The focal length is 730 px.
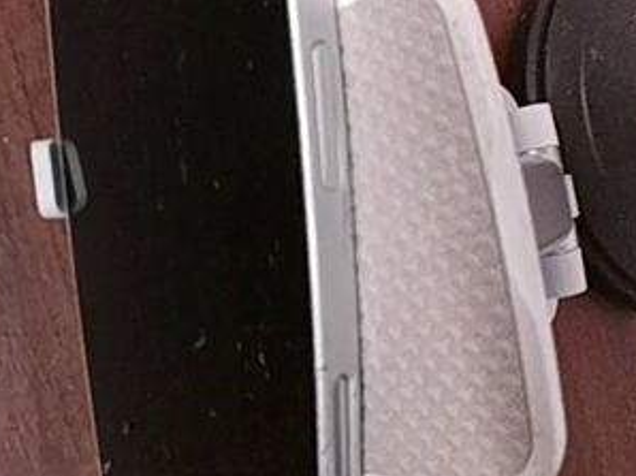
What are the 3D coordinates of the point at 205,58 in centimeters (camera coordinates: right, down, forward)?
(-1.5, -2.4, 9.5)

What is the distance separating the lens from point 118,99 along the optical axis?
116mm

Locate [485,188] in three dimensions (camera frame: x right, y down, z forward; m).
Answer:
(0.018, -0.005, 0.076)

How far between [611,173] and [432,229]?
0.370 feet

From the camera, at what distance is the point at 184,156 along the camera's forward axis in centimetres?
10.3

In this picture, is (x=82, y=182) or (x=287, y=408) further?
(x=82, y=182)

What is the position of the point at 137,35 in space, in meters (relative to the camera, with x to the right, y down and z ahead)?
(-0.028, -0.032, 0.108)

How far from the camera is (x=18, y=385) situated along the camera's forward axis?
0.150m

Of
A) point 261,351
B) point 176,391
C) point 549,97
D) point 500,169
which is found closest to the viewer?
point 500,169

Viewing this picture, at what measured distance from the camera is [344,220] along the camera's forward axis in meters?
0.088

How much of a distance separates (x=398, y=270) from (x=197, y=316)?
3.6 cm

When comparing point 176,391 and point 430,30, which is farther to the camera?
point 176,391

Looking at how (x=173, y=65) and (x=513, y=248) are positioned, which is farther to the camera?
(x=173, y=65)

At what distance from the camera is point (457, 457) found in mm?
84

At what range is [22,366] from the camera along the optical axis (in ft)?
0.495

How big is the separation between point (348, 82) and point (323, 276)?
0.023 meters

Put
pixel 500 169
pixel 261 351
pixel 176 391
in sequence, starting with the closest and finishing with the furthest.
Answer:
pixel 500 169
pixel 261 351
pixel 176 391

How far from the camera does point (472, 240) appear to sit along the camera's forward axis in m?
0.078

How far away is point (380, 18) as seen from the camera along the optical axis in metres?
0.080

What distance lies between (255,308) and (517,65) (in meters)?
0.118

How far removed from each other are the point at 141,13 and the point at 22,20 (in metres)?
0.067

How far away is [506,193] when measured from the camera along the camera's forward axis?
75 mm

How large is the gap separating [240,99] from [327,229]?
2.0cm
